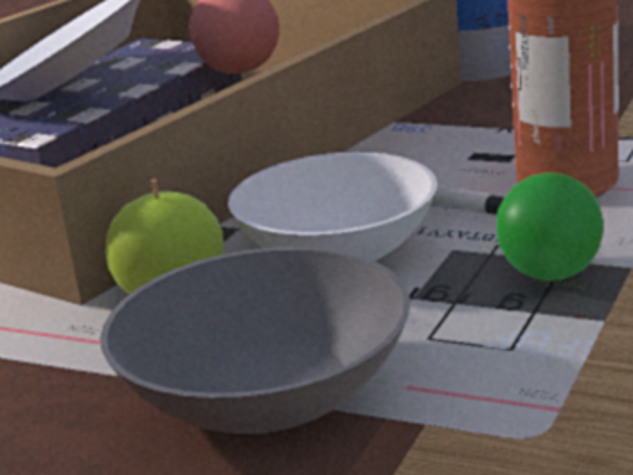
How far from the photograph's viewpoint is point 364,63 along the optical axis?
0.862m

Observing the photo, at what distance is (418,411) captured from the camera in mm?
557

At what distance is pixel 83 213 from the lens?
0.678 meters

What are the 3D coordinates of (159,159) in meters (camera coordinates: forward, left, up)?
(0.717, 0.088, 0.044)

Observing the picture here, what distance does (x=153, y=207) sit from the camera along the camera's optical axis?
65.7 centimetres

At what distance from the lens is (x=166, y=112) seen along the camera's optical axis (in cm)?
92.4

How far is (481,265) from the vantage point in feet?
2.234

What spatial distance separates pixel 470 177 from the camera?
31.33 inches

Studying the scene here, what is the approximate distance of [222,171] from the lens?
762 mm

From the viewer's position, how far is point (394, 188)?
0.737 metres

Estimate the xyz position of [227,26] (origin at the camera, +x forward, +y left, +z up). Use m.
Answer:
(0.911, 0.064, 0.152)
